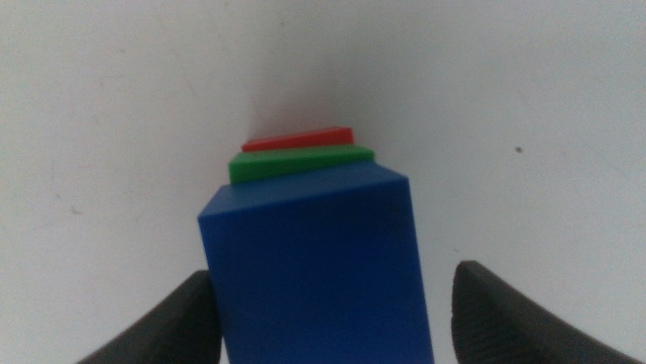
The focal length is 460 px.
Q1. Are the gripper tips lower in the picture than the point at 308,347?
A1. No.

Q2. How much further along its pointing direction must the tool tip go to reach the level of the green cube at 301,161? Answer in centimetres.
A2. Along the gripper's pointing direction, the green cube at 301,161 lies ahead of the fingertips by 6.9 cm.

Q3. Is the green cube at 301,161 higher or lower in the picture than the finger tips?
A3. In the picture, the green cube at 301,161 appears higher than the finger tips.

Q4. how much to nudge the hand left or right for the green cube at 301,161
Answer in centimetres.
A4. Seen from the wrist camera, the green cube at 301,161 is offset from the fingertips by 1.3 cm left.

